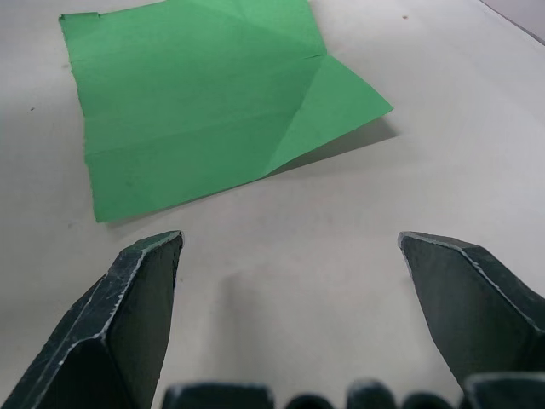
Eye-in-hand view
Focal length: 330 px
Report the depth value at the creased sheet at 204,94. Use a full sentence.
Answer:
The creased sheet at 204,94 lies at roughly 18.5 centimeters from the camera.
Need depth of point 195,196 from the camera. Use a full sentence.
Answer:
From the look of it, point 195,196 is 14.9 centimeters from the camera.
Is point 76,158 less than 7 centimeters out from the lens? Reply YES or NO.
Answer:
NO
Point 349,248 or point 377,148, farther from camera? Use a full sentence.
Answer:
Seen from the camera, of point 349,248 and point 377,148 the further one is point 377,148.
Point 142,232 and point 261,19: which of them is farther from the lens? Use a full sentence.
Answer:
Measured from the camera, the farther of point 142,232 and point 261,19 is point 261,19.
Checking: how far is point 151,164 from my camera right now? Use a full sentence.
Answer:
Point 151,164 lies at roughly 15.9 centimeters from the camera.
